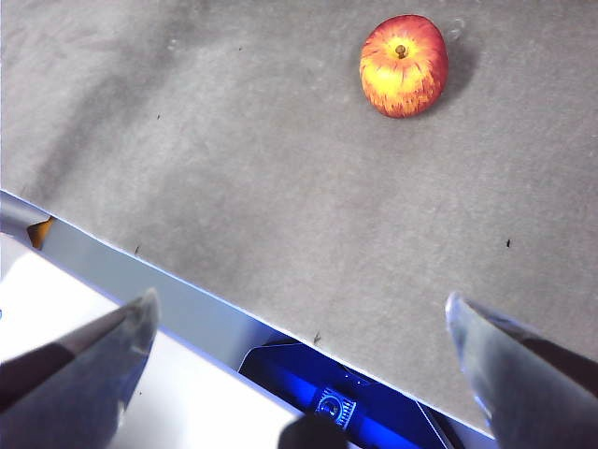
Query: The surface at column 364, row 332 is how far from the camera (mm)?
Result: Approx. 327 mm
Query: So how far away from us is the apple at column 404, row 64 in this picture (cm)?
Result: Approx. 31.5 cm
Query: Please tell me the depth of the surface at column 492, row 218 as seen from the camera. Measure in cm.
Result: Approx. 31.7 cm
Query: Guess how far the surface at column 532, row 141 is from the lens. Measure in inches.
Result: Approx. 12.7 in
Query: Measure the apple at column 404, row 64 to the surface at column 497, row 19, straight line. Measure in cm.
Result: Approx. 12.1 cm
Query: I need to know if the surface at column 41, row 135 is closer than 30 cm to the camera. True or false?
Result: False
